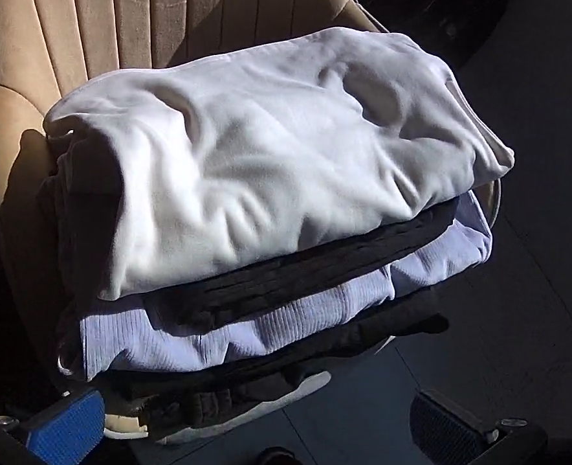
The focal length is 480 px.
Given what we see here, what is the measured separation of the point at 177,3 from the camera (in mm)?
535

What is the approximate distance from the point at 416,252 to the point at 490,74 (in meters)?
0.924

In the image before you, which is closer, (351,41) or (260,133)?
(260,133)

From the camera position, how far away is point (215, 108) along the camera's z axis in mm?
380

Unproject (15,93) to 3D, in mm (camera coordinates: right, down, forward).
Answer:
(-265, -145, 414)

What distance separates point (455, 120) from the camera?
43.4 centimetres

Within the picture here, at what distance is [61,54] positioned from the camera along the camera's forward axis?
18.29 inches

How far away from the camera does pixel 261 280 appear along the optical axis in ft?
1.169

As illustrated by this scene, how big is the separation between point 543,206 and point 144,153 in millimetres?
1181

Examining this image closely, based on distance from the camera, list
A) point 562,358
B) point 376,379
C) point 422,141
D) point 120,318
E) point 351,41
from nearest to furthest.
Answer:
1. point 120,318
2. point 422,141
3. point 351,41
4. point 376,379
5. point 562,358

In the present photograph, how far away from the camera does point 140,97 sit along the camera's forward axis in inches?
15.36

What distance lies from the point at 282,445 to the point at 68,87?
28.68 inches

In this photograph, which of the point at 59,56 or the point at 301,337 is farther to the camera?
the point at 59,56

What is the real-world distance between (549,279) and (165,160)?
1261 millimetres

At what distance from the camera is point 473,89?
4.010 feet

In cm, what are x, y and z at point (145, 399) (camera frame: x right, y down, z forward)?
(-11.6, 13.7, 37.1)

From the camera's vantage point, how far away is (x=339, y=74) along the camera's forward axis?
460 millimetres

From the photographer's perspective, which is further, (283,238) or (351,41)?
(351,41)

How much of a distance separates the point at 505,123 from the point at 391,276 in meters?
0.955

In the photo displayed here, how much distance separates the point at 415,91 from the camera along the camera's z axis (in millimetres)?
441

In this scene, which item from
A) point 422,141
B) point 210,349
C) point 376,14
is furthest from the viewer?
point 376,14

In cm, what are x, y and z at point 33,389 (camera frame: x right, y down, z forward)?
(-46.6, 28.4, 77.4)

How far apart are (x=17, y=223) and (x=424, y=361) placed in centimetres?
91.7
